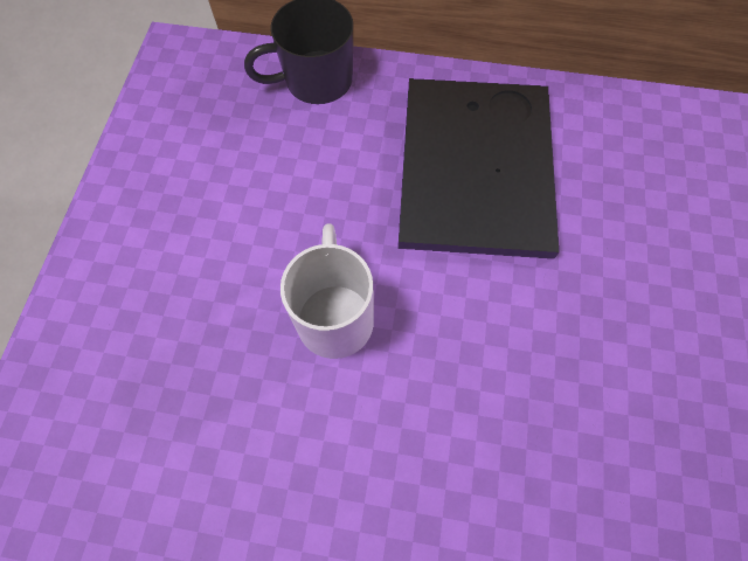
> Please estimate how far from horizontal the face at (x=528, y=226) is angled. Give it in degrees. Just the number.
0
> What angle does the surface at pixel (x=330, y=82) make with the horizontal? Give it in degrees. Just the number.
86
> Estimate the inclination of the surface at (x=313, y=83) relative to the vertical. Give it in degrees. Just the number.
4
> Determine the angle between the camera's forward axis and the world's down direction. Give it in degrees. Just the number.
22
